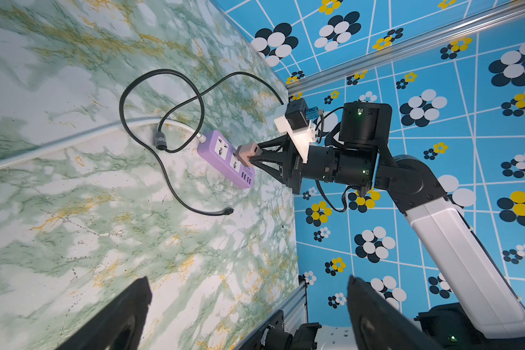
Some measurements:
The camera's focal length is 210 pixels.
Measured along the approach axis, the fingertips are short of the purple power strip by 0.305 m.
